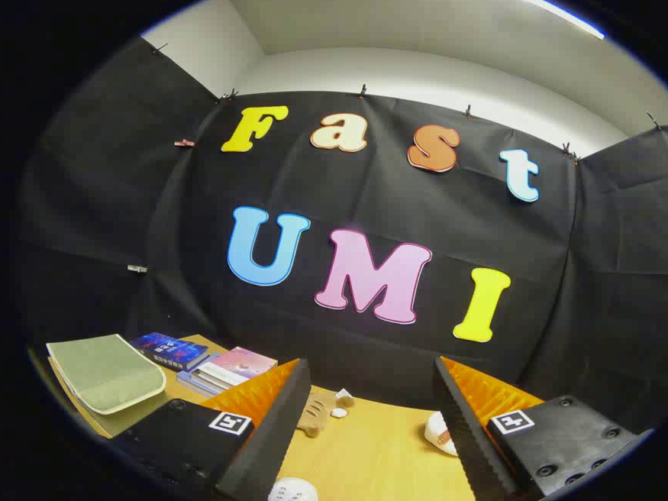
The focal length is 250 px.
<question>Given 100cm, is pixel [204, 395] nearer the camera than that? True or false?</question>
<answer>True</answer>
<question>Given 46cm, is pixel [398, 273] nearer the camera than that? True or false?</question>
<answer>False</answer>
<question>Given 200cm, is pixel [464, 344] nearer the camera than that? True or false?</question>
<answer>True</answer>
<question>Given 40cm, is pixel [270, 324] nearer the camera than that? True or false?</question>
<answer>False</answer>
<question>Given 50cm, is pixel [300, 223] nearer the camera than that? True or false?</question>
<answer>False</answer>
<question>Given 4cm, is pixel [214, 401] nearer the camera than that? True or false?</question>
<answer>False</answer>
